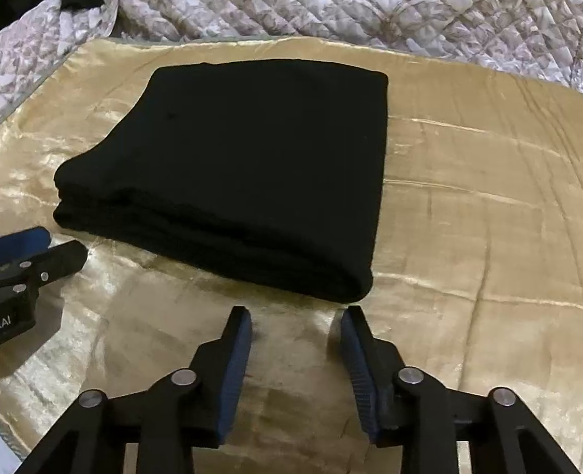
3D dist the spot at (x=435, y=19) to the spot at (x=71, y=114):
47.3 cm.
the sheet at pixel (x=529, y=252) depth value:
13.3 cm.
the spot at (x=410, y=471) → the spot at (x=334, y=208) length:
10.1 cm.
